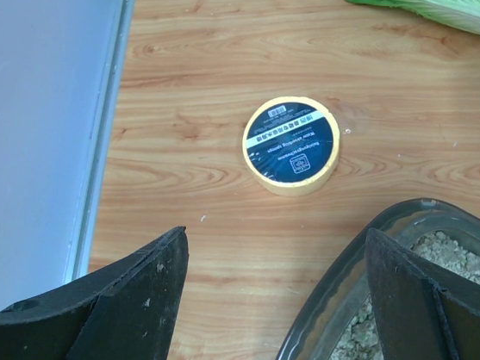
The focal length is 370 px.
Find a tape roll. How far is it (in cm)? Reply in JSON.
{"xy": [291, 141], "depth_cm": 40.3}
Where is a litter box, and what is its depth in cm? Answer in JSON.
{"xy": [420, 216], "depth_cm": 33.3}
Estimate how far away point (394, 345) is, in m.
0.113
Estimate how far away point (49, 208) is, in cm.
44.7
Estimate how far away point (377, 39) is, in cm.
47.1
